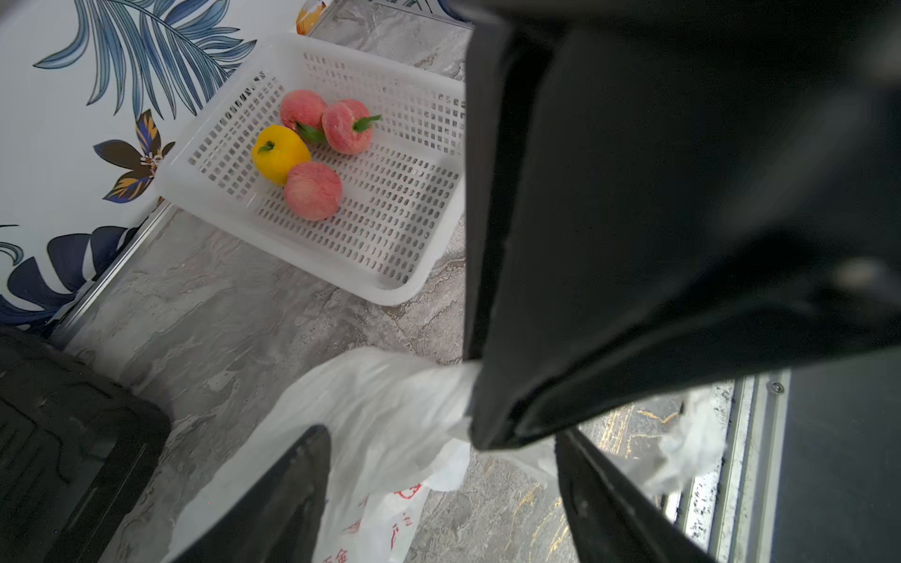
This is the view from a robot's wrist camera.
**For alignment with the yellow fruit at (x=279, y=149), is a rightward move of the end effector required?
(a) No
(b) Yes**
a

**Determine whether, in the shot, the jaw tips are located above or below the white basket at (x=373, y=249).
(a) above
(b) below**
b

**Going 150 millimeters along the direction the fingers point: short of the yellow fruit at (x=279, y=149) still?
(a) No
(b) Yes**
b

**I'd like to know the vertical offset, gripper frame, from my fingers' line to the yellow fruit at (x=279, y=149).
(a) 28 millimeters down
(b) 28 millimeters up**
b

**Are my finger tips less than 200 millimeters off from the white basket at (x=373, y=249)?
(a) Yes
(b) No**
b

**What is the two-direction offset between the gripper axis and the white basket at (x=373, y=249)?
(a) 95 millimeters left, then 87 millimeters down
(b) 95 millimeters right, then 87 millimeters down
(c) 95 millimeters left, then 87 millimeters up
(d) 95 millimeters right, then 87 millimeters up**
a

